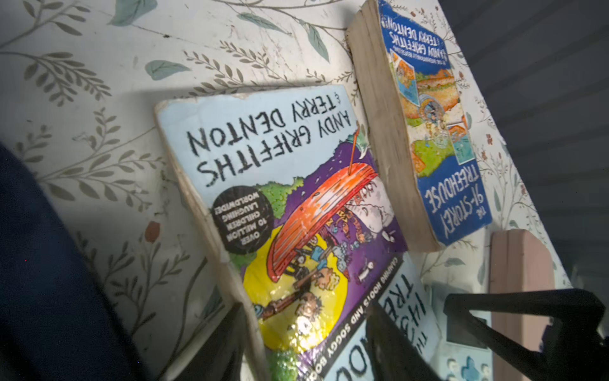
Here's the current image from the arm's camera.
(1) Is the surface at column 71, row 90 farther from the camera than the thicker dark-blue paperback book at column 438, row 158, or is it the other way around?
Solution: The thicker dark-blue paperback book at column 438, row 158
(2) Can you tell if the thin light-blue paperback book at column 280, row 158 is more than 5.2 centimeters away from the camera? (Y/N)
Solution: Y
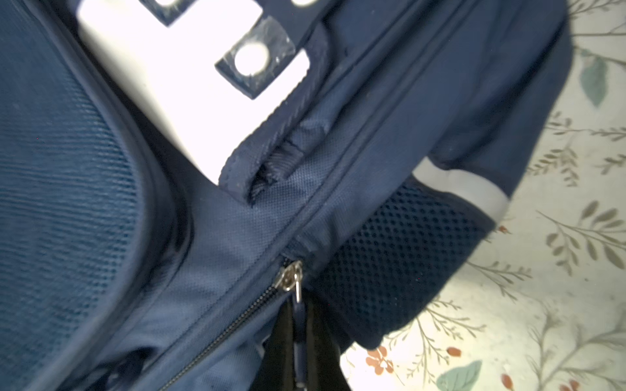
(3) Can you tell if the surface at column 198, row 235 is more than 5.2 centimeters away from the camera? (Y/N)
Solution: Y
